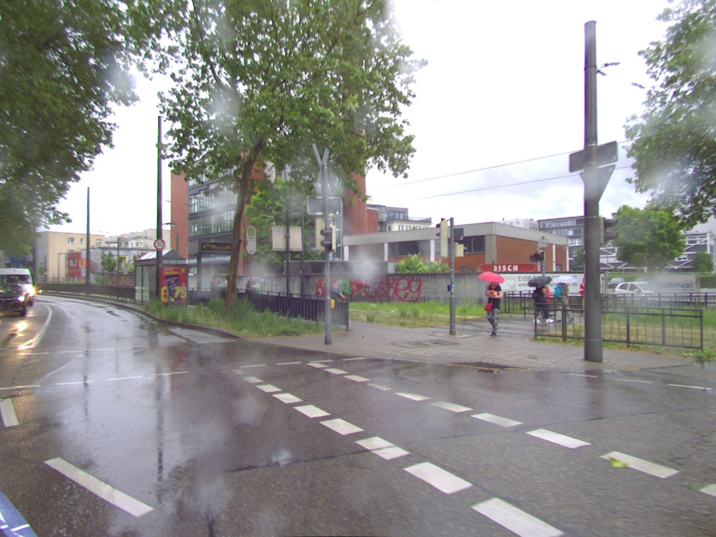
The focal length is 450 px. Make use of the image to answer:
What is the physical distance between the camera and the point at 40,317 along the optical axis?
820 inches

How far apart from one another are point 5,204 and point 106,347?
78.8ft

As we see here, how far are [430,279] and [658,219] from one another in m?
33.1

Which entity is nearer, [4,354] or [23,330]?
[4,354]

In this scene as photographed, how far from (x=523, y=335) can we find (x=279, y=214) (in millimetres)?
36007

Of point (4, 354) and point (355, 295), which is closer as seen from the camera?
point (4, 354)

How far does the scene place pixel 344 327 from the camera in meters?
15.0

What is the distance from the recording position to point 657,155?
1957 centimetres

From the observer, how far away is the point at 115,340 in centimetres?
1210

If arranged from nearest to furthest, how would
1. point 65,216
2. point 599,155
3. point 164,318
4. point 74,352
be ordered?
point 599,155, point 74,352, point 164,318, point 65,216

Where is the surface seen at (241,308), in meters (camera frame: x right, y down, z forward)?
(-4.03, 1.35, 15.31)

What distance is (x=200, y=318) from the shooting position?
658 inches

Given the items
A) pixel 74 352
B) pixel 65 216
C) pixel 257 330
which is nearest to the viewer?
pixel 74 352

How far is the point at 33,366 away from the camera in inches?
319

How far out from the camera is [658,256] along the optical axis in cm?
4540

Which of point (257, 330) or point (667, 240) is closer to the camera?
point (257, 330)

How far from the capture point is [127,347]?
34.9 feet

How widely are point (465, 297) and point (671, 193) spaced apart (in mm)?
11258

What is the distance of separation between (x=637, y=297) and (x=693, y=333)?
13.1ft

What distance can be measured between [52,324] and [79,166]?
6.31 metres

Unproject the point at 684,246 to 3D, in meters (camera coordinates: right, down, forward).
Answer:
(33.16, -2.13, 46.99)

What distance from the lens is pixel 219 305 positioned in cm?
1643

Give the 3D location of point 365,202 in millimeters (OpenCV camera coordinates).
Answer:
(211, -1949, 13594)
